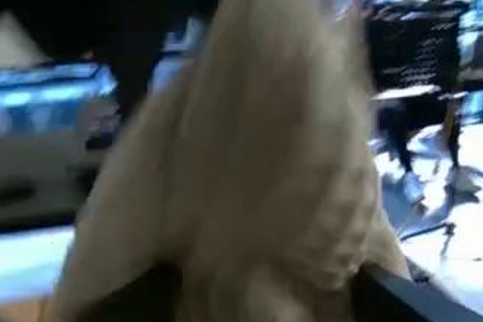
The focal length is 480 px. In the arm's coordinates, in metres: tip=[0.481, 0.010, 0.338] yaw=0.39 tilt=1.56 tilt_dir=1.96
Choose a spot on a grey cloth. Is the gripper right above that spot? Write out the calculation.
Grey cloth: at (248, 218)
Going straight down, the gripper lands at: (274, 285)
Offset right in the image ≈ -0.005 m
Offset up in the image ≈ -0.008 m, ignoring height (the point only appears above the landing spot because of the viewpoint)
Image right, in the arm's axes = (cos(yaw), sin(yaw)) = (cos(0.39), sin(0.39)) = (0.925, 0.380)
Image up, in the arm's axes = (-sin(yaw), cos(yaw)) = (-0.380, 0.925)
Move = offset right * image right + offset up * image up = -0.005 * (0.925, 0.380) + (-0.008) * (-0.380, 0.925) = (-0.002, -0.009) m
New position = tip + move = (0.481, 0.010) + (-0.002, -0.009) = (0.479, 0.001) m
Distance to move = sqrt((-0.002)^2 + (-0.009)^2) = 0.009 m
Lined up (within 0.02 m)? 0.009 < 0.02, so yes
